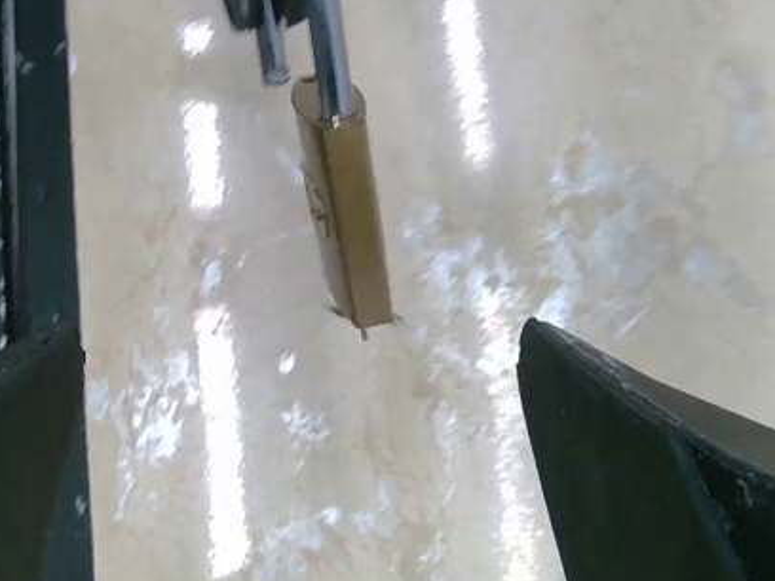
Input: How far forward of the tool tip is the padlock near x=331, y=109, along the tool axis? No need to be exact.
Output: Approximately 0.05 m.
